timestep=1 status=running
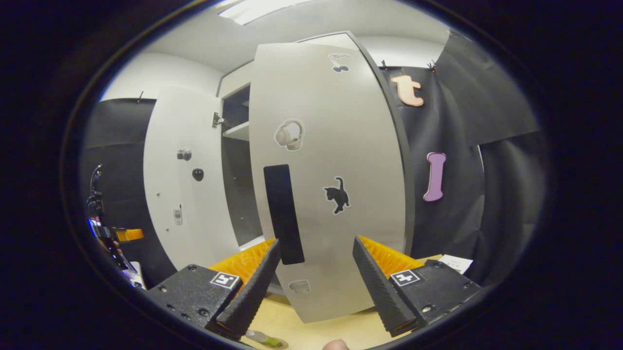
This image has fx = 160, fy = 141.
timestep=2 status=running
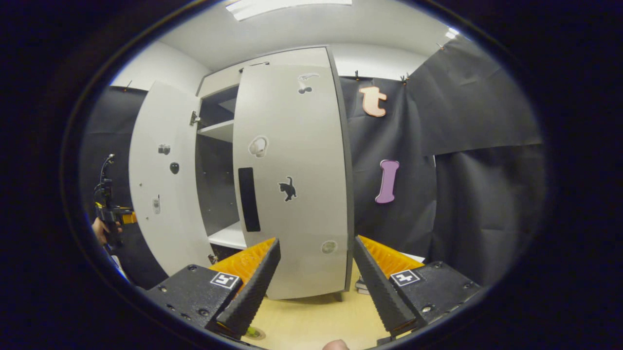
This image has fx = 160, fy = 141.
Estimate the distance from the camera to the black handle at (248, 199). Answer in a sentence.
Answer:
Its depth is about 343 millimetres.
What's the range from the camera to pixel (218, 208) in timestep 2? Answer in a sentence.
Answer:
I'd say 540 millimetres.
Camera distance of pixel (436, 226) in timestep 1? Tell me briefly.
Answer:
626 millimetres from the camera.
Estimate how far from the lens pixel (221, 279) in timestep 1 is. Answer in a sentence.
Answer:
Pixel (221, 279) in timestep 1 sits about 61 millimetres away.
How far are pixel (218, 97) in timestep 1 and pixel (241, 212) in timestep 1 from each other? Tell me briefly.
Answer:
Straight line: 473 millimetres.
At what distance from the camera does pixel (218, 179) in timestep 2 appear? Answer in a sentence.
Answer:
It's roughly 562 millimetres from the lens.
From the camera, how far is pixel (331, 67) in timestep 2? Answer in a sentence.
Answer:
The depth is 348 millimetres.
